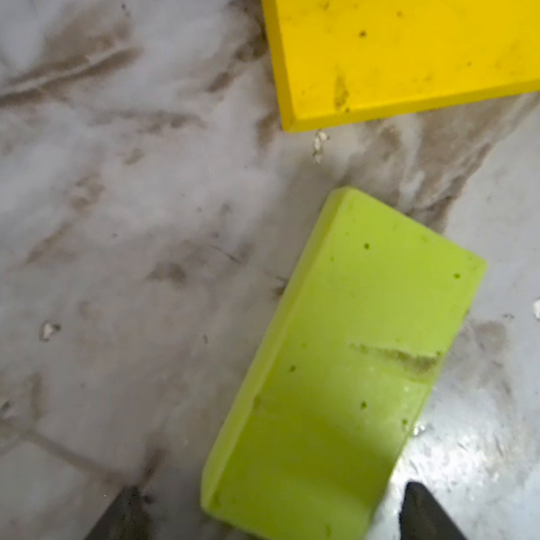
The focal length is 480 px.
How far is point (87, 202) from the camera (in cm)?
9.4
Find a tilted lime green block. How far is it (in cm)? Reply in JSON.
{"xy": [342, 379], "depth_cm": 8.7}
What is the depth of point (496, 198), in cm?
10.3
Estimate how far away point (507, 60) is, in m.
0.086
